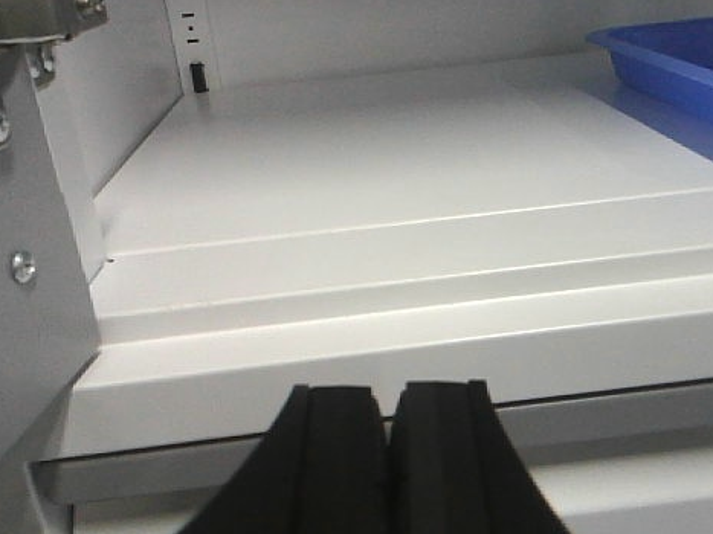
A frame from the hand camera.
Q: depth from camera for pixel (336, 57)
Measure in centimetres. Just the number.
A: 62.0
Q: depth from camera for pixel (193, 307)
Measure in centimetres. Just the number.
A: 25.2
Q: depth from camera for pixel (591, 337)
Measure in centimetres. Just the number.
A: 23.1
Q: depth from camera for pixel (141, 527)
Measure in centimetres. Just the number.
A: 25.5
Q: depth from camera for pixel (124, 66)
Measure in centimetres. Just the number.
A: 45.5
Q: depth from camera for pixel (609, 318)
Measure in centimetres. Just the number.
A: 23.2
